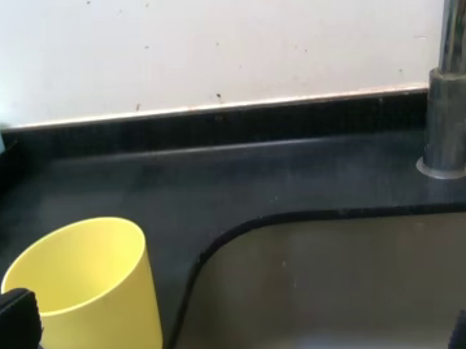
**Which half, top or bottom, does the faucet occupy after the frame is given a three-quarter turn anticlockwise?**
Bottom

**To get the faucet out of the picture by the shortest sideways route, do I slide it right or left?**
Right

**Moving the yellow cup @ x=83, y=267 the least distance sideways to touch a side border, which border, left or right, would it touch?**
Left

**To look directly at the yellow cup, should a person facing the camera head-on turn right or left?**
Right

**Taking the top-left corner as the origin, which would have the maximum y pixel coordinate, the yellow cup or the faucet?**
The yellow cup

